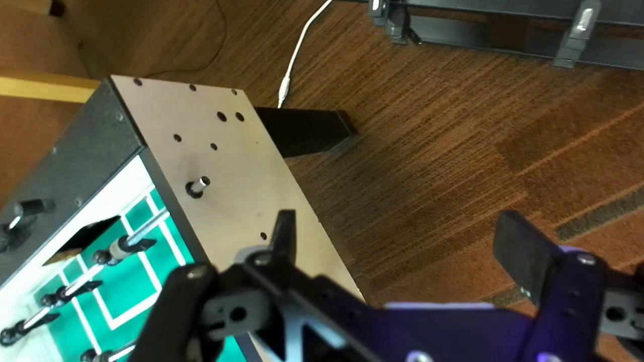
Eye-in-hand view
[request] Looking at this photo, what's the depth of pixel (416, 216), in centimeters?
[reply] Approximately 116.3 cm
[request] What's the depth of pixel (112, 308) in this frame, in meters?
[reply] Approximately 0.687 m
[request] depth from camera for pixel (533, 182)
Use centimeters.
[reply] Approximately 101.0 cm
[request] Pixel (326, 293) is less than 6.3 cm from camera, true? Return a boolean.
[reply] False
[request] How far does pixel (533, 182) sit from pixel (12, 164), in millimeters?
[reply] Approximately 2634 mm
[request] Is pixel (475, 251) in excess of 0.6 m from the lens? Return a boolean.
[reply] True
